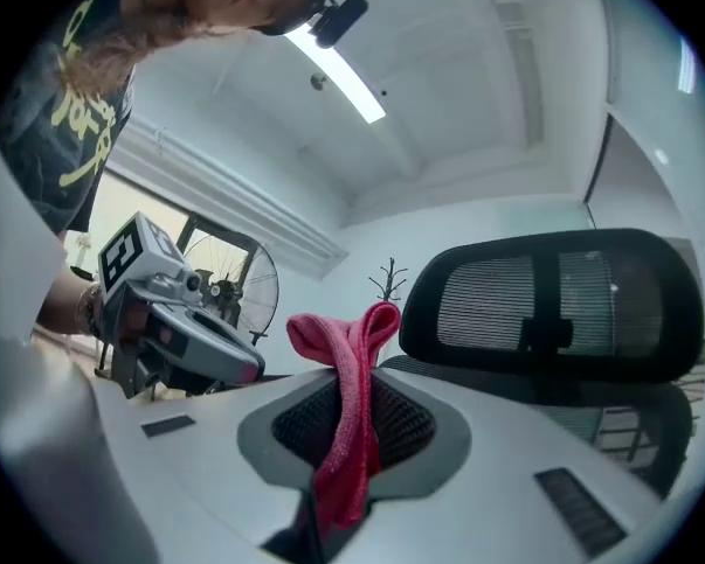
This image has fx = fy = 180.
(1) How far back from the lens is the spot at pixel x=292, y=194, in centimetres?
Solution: About 237.0 cm.
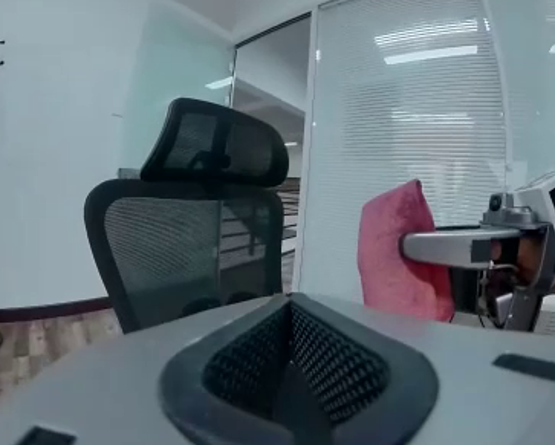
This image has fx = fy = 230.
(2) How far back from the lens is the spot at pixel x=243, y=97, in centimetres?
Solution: About 185.8 cm.
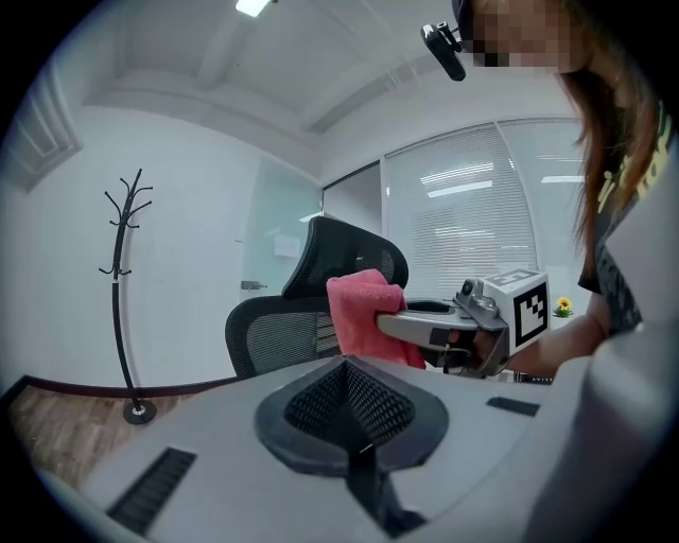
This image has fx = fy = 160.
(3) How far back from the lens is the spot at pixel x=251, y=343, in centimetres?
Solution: About 24.4 cm.
